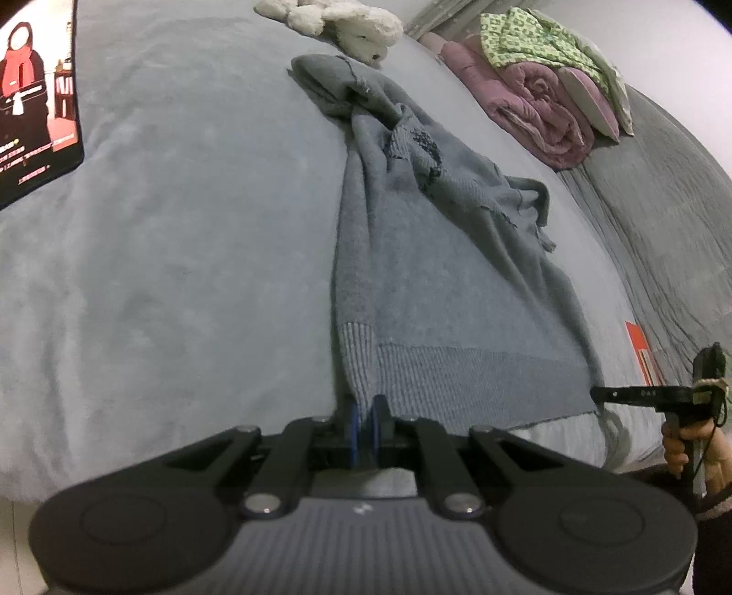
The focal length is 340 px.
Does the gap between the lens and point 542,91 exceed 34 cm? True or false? True.
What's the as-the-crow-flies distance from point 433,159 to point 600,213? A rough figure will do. 103 cm.
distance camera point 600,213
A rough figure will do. 97 cm.
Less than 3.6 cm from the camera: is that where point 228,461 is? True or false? False.
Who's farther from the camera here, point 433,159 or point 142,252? Point 433,159.
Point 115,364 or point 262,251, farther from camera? Point 262,251.
